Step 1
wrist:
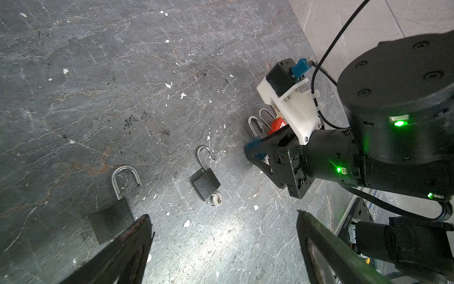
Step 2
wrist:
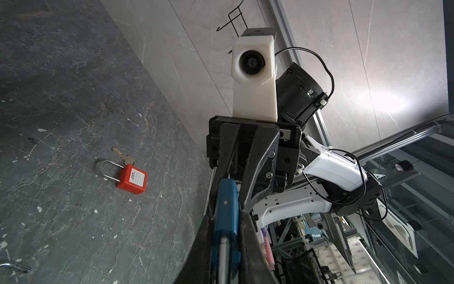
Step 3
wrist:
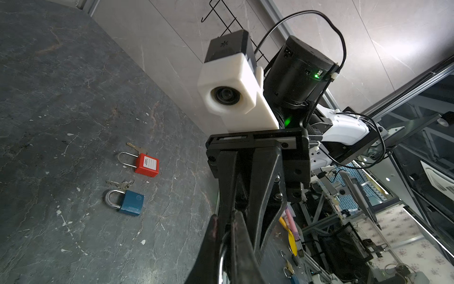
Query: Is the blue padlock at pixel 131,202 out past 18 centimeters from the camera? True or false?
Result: true
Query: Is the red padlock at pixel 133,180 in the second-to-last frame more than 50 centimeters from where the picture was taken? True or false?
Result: false
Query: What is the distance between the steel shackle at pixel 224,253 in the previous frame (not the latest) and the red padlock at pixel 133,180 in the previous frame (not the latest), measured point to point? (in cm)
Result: Going straight from the steel shackle at pixel 224,253 in the previous frame (not the latest) to the red padlock at pixel 133,180 in the previous frame (not the latest) covers 28.7 centimeters.
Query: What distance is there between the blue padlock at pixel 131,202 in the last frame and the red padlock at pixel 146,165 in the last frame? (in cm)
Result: The blue padlock at pixel 131,202 in the last frame and the red padlock at pixel 146,165 in the last frame sit about 8.3 centimeters from each other.
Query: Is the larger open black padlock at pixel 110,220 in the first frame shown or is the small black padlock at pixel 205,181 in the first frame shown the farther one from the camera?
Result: Out of the larger open black padlock at pixel 110,220 in the first frame shown and the small black padlock at pixel 205,181 in the first frame shown, the one further from the camera is the small black padlock.
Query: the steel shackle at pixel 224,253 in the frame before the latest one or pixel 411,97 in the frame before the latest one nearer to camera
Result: Between the steel shackle at pixel 224,253 in the frame before the latest one and pixel 411,97 in the frame before the latest one, the one more in the foreground is the steel shackle at pixel 224,253 in the frame before the latest one.
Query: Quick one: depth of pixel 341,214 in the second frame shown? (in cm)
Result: Seen from the camera, pixel 341,214 in the second frame shown lies at a depth of 39.3 centimeters.
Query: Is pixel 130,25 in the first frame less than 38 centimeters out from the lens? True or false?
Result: true
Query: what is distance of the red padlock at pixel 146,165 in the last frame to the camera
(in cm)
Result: From where the picture was taken, the red padlock at pixel 146,165 in the last frame is about 35.5 centimeters away.
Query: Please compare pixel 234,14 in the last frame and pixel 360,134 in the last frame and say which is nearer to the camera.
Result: From the camera's viewpoint, the closer of pixel 234,14 in the last frame and pixel 360,134 in the last frame is pixel 360,134 in the last frame.
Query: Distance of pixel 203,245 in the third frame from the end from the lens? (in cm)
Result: Along the camera's viewing axis, pixel 203,245 in the third frame from the end is 20.3 centimeters out.
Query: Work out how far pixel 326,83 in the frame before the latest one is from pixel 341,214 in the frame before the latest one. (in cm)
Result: Straight-line distance, pixel 326,83 in the frame before the latest one to pixel 341,214 in the frame before the latest one: 42.9 centimeters.
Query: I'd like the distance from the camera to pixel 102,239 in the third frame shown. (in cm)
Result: The depth at pixel 102,239 in the third frame shown is 24.0 centimeters.
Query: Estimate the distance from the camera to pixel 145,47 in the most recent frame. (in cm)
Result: Pixel 145,47 in the most recent frame lies at roughly 63.2 centimeters from the camera.
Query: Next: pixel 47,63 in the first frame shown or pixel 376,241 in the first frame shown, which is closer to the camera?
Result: Of pixel 376,241 in the first frame shown and pixel 47,63 in the first frame shown, the one nearer the lens is pixel 47,63 in the first frame shown.
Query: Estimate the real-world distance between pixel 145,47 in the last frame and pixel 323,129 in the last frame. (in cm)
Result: Between pixel 145,47 in the last frame and pixel 323,129 in the last frame, the distance is 68.5 centimeters.
